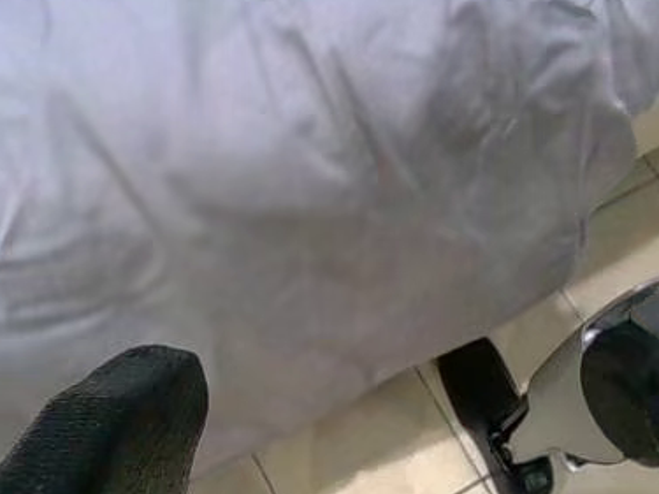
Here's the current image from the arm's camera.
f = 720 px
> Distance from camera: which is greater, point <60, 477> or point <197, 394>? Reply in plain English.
Seen from the camera, of point <60, 477> and point <197, 394> the further one is point <197, 394>.
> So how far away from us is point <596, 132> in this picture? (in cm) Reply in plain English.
The z-distance from the camera to point <596, 132> is 37 cm.
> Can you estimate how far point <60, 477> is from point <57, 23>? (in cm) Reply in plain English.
Point <57, 23> and point <60, 477> sit about 26 cm from each other.
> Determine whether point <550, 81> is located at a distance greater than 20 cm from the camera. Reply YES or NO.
YES.
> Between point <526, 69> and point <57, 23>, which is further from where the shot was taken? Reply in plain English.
Between point <57, 23> and point <526, 69>, the greater distance from the camera belongs to point <526, 69>.
